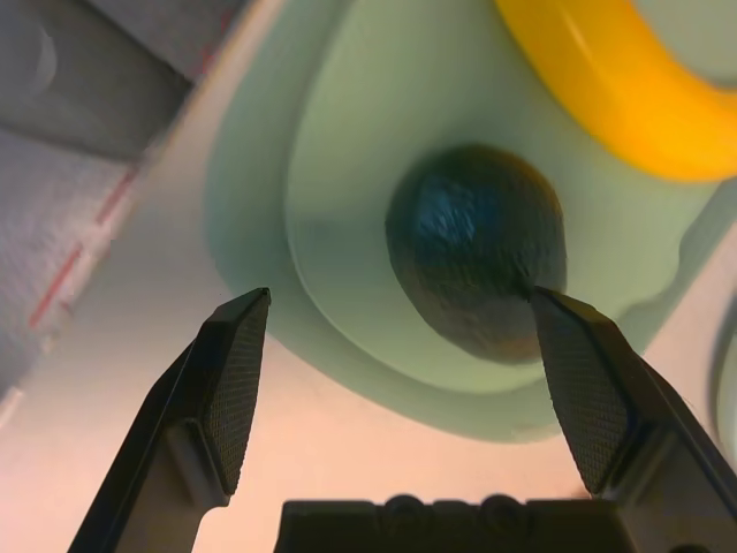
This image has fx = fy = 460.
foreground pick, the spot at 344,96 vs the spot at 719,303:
the spot at 344,96
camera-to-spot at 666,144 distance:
17.0 cm
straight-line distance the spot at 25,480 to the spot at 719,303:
31.6 cm
